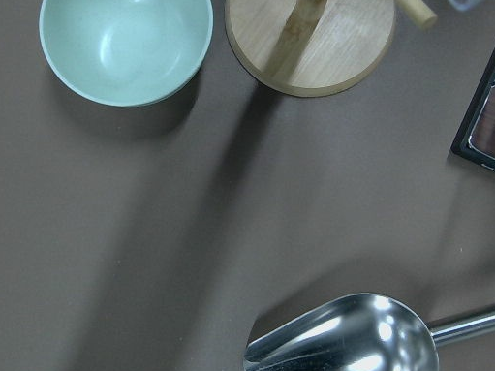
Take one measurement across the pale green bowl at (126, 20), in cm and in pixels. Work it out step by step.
Actual size: about 13.5 cm
Edge pixels: (39, 23), (213, 23)
Size in the image = 213 - 39 = 174 px
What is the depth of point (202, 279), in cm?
37.8
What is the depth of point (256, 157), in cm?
38.8
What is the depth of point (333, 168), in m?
0.39
